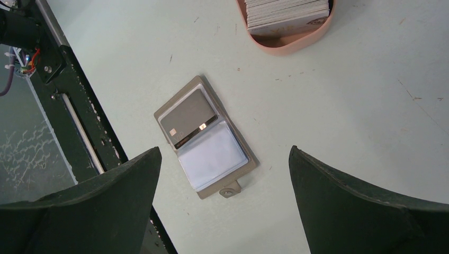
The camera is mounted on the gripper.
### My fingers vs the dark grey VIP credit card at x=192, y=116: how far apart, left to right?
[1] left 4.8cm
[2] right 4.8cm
1

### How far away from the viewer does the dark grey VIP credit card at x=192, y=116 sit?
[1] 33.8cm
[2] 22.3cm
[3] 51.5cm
1

